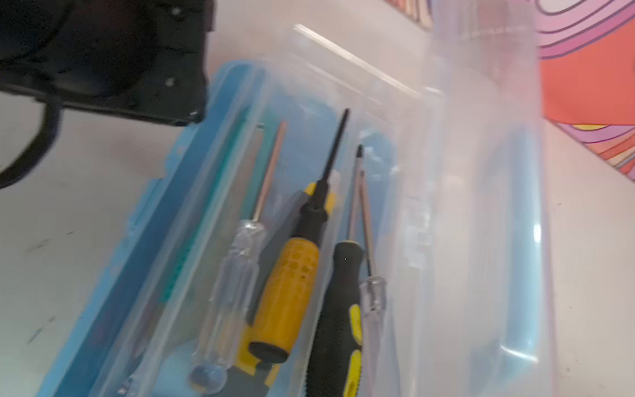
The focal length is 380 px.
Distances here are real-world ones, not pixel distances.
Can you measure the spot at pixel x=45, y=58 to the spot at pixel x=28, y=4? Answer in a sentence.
The straight-line distance between the spot at pixel x=45, y=58 and the spot at pixel x=28, y=4 is 2.2 cm.

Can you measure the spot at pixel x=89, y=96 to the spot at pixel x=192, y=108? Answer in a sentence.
The straight-line distance between the spot at pixel x=89, y=96 and the spot at pixel x=192, y=108 is 4.4 cm.

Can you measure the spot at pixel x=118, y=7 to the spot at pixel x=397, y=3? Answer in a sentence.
The straight-line distance between the spot at pixel x=118, y=7 and the spot at pixel x=397, y=3 is 47.9 cm.

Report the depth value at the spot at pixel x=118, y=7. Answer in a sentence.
From the viewpoint of this photo, the spot at pixel x=118, y=7 is 18.1 cm away.

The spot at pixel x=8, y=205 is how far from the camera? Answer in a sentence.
Along the camera's viewing axis, the spot at pixel x=8, y=205 is 29.3 cm out.

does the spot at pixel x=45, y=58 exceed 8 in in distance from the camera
No

